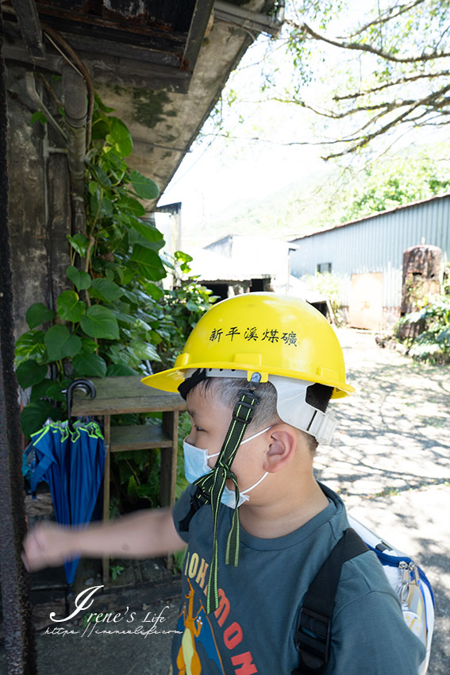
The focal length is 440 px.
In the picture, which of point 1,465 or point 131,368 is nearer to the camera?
point 1,465

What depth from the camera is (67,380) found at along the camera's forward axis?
2.62 metres

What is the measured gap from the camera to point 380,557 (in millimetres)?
1018

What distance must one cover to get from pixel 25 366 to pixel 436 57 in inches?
270

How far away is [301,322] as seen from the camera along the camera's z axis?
112 centimetres

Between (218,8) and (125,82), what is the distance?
2.10 feet

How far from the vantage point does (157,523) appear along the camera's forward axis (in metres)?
1.44

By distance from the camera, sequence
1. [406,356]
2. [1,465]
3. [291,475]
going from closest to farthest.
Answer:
[291,475] → [1,465] → [406,356]

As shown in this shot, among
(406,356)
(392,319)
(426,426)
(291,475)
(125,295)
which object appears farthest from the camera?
(392,319)

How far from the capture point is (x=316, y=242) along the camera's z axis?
69.9 feet

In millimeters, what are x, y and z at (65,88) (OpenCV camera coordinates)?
(-762, -1188, 2090)

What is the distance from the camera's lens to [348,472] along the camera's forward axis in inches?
179

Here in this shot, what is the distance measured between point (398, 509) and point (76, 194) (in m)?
3.53

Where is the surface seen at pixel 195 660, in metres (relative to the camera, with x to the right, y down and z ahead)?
(-0.08, 0.86, 1.16)

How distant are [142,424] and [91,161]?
177 cm

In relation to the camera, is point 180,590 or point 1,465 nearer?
point 1,465

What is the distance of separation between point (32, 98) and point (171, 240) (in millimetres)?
10219

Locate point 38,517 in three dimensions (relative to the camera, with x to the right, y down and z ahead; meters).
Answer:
(-1.20, 1.15, 2.80)

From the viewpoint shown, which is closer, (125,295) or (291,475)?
(291,475)

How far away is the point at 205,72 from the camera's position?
10.5ft

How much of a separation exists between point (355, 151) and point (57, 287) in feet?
26.1

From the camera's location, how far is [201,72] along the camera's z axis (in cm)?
318

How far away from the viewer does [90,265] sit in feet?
9.77
